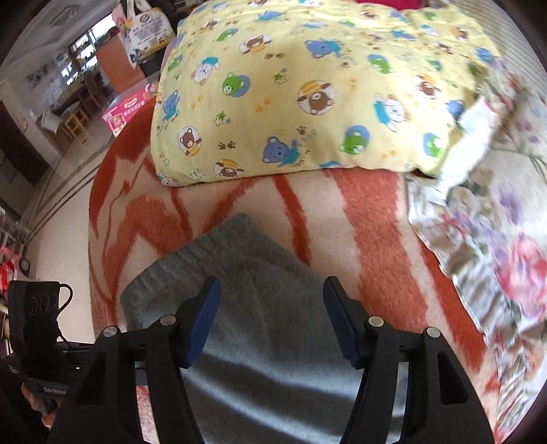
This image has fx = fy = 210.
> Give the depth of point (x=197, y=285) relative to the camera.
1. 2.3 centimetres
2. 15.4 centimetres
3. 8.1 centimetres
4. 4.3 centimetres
2.
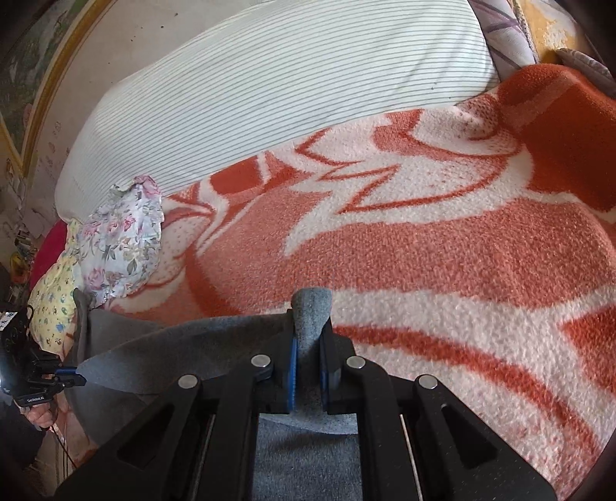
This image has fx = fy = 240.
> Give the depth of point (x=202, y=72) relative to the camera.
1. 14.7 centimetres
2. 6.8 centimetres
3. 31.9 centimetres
3.
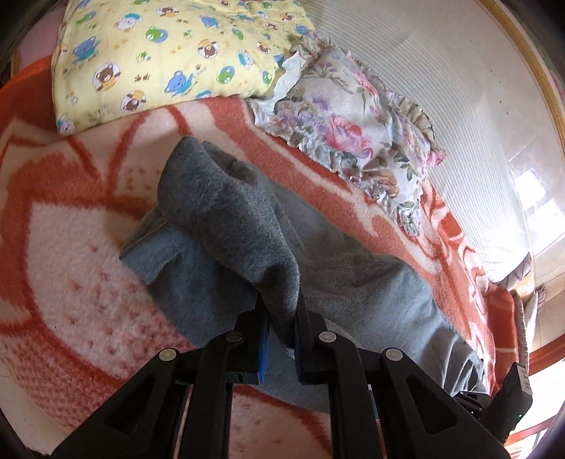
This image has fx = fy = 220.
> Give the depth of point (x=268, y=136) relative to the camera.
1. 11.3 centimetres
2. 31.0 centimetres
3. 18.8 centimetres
2.
